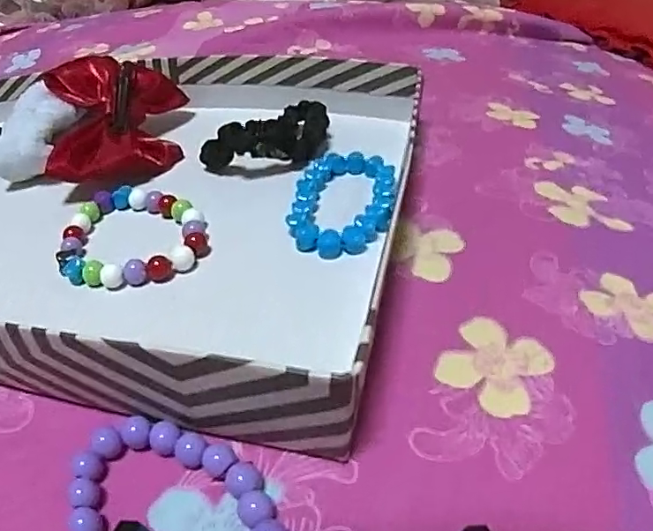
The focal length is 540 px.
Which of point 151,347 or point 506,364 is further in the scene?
point 506,364

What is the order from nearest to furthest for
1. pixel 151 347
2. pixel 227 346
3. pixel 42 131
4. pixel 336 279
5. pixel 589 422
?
pixel 151 347 → pixel 589 422 → pixel 227 346 → pixel 336 279 → pixel 42 131

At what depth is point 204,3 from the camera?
632 millimetres

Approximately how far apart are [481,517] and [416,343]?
0.210 feet

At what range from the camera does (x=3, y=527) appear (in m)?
0.121

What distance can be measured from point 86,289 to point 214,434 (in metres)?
0.092

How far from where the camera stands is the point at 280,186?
0.250m

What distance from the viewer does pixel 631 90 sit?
0.422 m

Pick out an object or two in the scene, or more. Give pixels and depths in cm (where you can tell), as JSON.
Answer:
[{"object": "black scrunchie", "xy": [265, 138], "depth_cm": 24.9}, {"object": "blue bead bracelet", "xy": [341, 202]}, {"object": "multicolour bead bracelet", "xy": [138, 238]}, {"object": "red bow", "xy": [111, 119], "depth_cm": 26.1}]

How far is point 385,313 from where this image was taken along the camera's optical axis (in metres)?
0.188

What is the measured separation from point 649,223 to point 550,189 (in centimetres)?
5.6

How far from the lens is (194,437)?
139 mm

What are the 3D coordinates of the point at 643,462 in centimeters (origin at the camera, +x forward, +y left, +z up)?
(13.8, -10.0, -5.5)

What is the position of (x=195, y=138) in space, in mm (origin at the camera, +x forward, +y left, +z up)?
(296, 72, 75)

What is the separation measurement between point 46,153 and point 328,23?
0.284 meters

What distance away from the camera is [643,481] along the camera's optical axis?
0.133 m

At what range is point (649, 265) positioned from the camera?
0.216 meters

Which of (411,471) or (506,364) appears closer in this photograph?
(411,471)
